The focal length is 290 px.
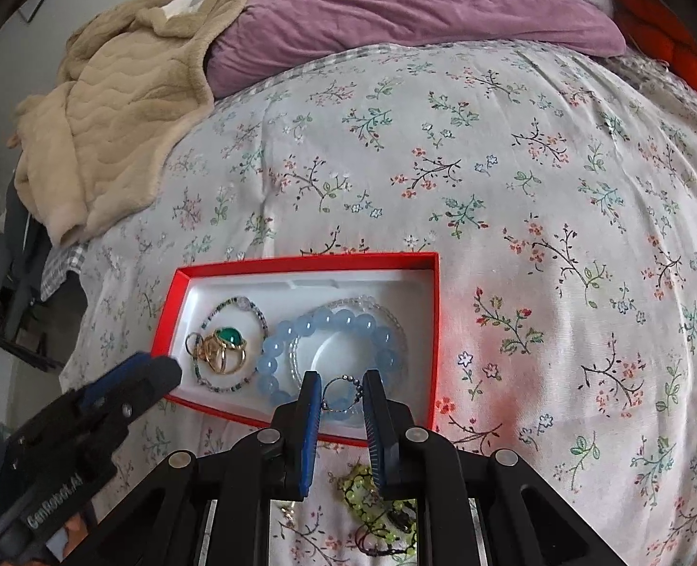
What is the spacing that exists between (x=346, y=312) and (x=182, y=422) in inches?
6.58

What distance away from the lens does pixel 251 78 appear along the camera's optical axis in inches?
16.36

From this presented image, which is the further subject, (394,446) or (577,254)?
(577,254)

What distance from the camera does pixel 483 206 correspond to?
196 millimetres

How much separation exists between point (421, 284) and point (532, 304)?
78 millimetres

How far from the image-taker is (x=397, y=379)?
0.136m

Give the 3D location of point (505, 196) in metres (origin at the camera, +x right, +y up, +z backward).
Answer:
(0.119, 0.067, -0.193)

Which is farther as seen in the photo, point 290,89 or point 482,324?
point 290,89

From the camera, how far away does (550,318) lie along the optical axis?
148mm

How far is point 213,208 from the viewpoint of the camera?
0.967 ft

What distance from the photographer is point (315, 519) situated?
136 millimetres

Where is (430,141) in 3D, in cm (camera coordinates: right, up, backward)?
(7.2, 12.5, -23.1)

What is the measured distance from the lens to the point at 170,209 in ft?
1.041

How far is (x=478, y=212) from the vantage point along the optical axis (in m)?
0.195

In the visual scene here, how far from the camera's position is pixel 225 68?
39.3 centimetres

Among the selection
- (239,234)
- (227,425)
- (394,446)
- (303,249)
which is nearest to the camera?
(394,446)

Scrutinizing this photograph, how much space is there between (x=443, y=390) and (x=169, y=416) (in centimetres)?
21.5

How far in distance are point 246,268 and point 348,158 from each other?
140 millimetres

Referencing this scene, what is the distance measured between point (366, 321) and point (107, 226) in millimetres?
517

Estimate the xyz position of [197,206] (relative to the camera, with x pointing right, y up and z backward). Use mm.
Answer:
(-173, 92, -301)

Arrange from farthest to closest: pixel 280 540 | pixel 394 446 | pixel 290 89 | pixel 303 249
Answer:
pixel 290 89, pixel 303 249, pixel 280 540, pixel 394 446

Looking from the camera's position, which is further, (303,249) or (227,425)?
(303,249)

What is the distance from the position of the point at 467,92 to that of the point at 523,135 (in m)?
0.070
